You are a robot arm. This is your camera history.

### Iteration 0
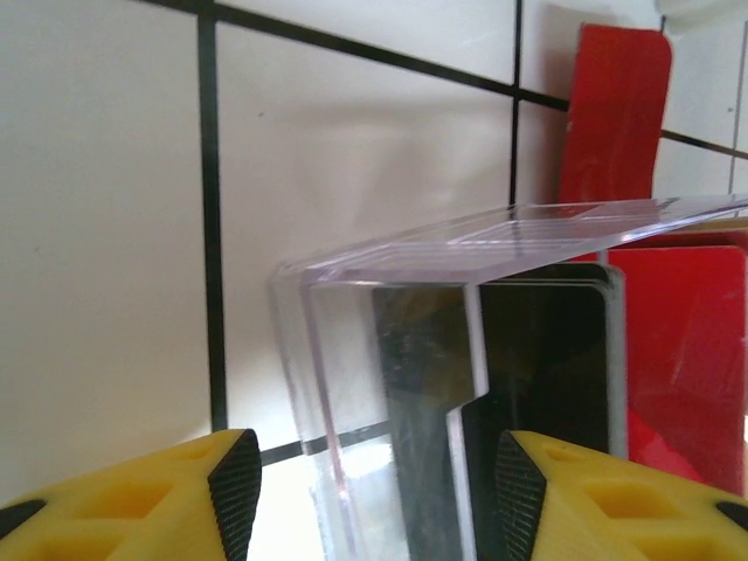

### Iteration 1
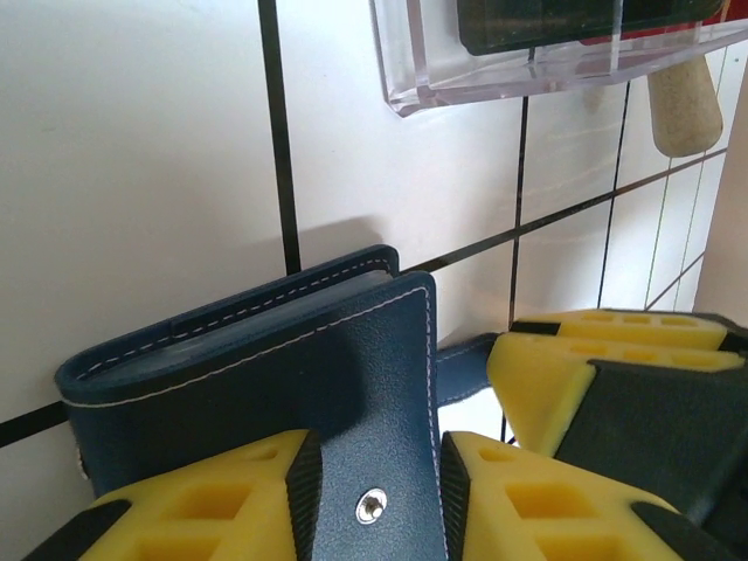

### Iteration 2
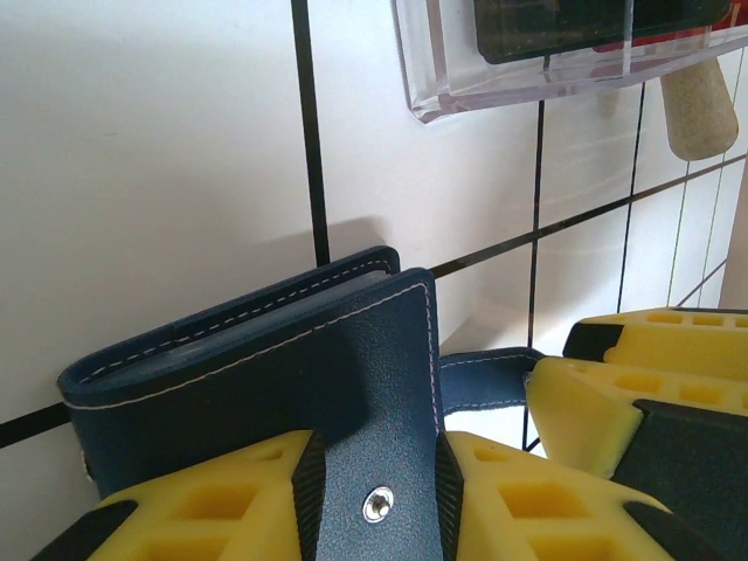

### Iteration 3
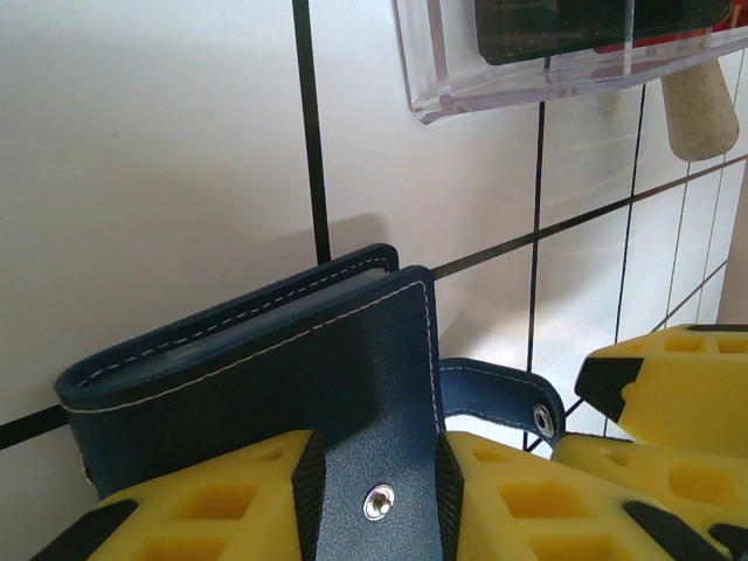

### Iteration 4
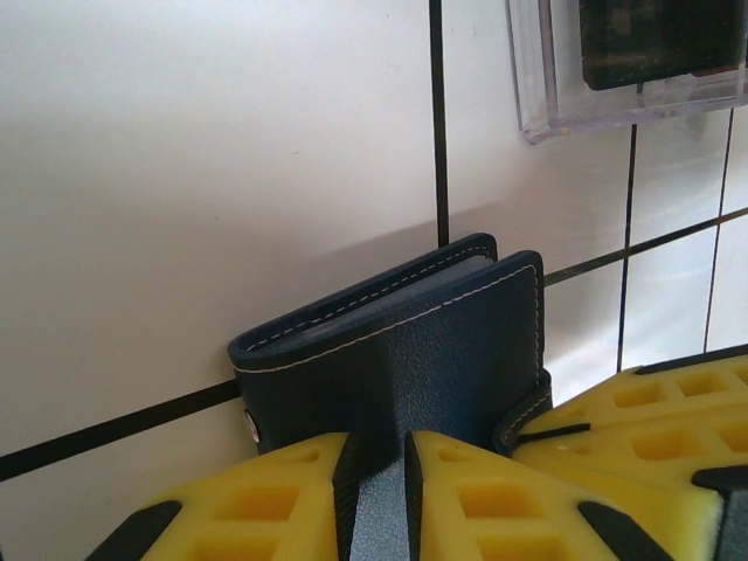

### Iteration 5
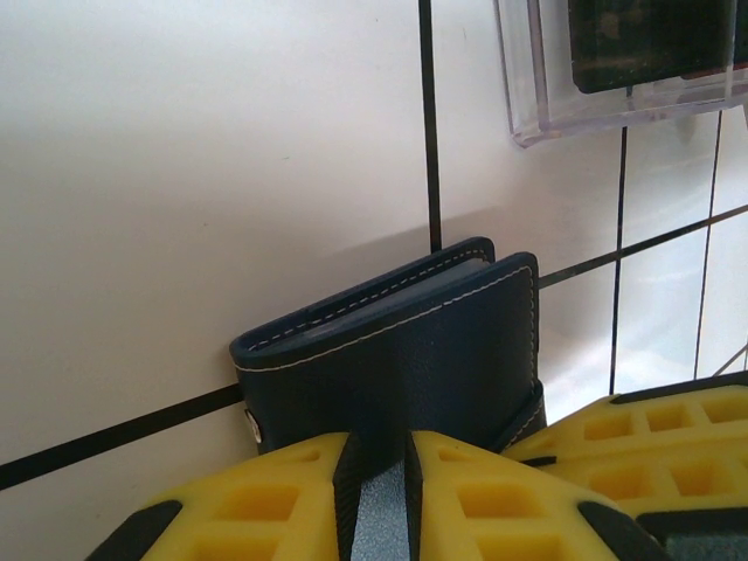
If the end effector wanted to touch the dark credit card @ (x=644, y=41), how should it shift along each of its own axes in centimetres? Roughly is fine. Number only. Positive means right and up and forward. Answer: [7, 8, 7]
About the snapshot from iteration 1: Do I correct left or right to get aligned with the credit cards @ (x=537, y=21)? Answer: right
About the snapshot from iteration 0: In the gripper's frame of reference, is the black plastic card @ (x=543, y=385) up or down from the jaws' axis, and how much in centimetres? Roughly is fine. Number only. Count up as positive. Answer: 1
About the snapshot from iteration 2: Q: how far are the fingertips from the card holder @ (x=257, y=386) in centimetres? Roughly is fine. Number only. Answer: 3
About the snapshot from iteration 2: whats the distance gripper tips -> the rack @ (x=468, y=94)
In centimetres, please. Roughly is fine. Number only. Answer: 9
